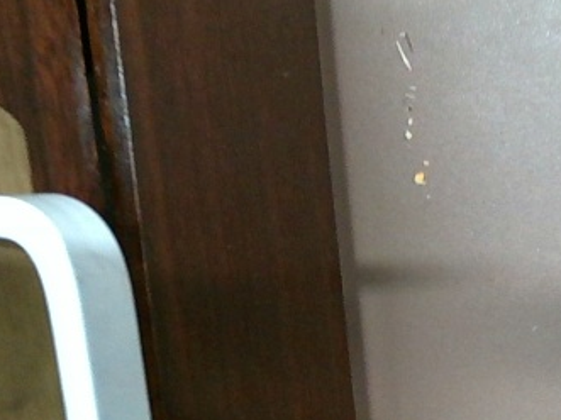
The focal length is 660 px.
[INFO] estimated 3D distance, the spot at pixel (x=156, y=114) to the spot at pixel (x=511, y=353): 14 centimetres
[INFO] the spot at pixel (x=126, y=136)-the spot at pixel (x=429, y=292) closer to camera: the spot at pixel (x=126, y=136)
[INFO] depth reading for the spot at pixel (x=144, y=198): 17 centimetres
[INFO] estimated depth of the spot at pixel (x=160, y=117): 18 centimetres
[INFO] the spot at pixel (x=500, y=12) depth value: 22 centimetres
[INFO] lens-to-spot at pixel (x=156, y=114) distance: 17 centimetres
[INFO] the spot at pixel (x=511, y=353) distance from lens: 22 centimetres
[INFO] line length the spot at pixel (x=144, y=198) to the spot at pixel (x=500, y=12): 13 centimetres
